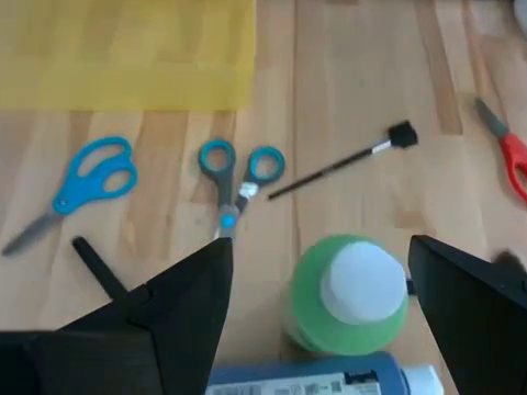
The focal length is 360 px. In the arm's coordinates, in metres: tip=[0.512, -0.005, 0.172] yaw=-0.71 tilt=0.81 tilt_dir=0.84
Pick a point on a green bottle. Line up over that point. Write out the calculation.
Green bottle: pixel (345, 316)
Going straight down, the gripper lands at: (324, 268)
Gap right in the picture ~ 0.007 m
Gap up in the picture ~ -0.015 m
Picture right, in the arm's axes = (cos(yaw), sin(yaw)) = (cos(-0.71), sin(-0.71)) = (0.758, -0.652)
Picture up, in the arm's axes = (-sin(yaw), cos(yaw)) = (0.652, 0.758)
Move = gap right * picture right + gap up * picture up = 0.007 * (0.758, -0.652) + (-0.015) * (0.652, 0.758) = (-0.004, -0.016) m
New position = tip + move = (0.512, -0.005) + (-0.004, -0.016) = (0.508, -0.021) m
Length of the move = sqrt((-0.004)**2 + (-0.016)**2) = 0.016 m
Lined up before moving (within 0.02 m)? 0.016 < 0.02, so yes
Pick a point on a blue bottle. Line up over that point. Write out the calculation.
Blue bottle: pixel (369, 374)
Going straight down, the gripper lands at: (324, 268)
Gap right in the picture ~ 0.038 m
Gap up in the picture ~ -0.035 m
Picture right, in the arm's axes = (cos(yaw), sin(yaw)) = (cos(-0.71), sin(-0.71)) = (0.758, -0.652)
Picture up, in the arm's axes = (-sin(yaw), cos(yaw)) = (0.652, 0.758)
Move = gap right * picture right + gap up * picture up = 0.038 * (0.758, -0.652) + (-0.035) * (0.652, 0.758) = (0.006, -0.051) m
New position = tip + move = (0.512, -0.005) + (0.006, -0.051) = (0.518, -0.056) m
Length of the move = sqrt(0.006**2 + (-0.051)**2) = 0.051 m
Lined up before moving (within 0.02 m)? 0.051 >= 0.02, so no
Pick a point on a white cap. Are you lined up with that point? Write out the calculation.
White cap: pixel (361, 286)
Going straight down, the gripper lands at: (324, 268)
Gap right in the picture ~ 0.012 m
Gap up in the picture ~ -0.007 m
Picture right, in the arm's axes = (cos(yaw), sin(yaw)) = (cos(-0.71), sin(-0.71)) = (0.758, -0.652)
Picture up, in the arm's axes = (-sin(yaw), cos(yaw)) = (0.652, 0.758)
Move = gap right * picture right + gap up * picture up = 0.012 * (0.758, -0.652) + (-0.007) * (0.652, 0.758) = (0.005, -0.013) m
New position = tip + move = (0.512, -0.005) + (0.005, -0.013) = (0.517, -0.018) m
Length of the move = sqrt(0.005**2 + (-0.013)**2) = 0.014 m
Lined up (within 0.02 m)? 0.014 < 0.02, so yes
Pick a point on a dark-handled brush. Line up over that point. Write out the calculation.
Dark-handled brush: pixel (401, 132)
Going straight down, the gripper lands at: (324, 268)
Gap right in the picture ~ 0.094 m
Gap up in the picture ~ 0.170 m
Picture right, in the arm's axes = (cos(yaw), sin(yaw)) = (cos(-0.71), sin(-0.71)) = (0.758, -0.652)
Picture up, in the arm's axes = (-sin(yaw), cos(yaw)) = (0.652, 0.758)
Move = gap right * picture right + gap up * picture up = 0.094 * (0.758, -0.652) + 0.170 * (0.652, 0.758) = (0.182, 0.068) m
New position = tip + move = (0.512, -0.005) + (0.182, 0.068) = (0.694, 0.063) m
Length of the move = sqrt(0.182**2 + 0.068**2) = 0.194 m
Lined up before moving (within 0.02 m)? 0.194 >= 0.02, so no
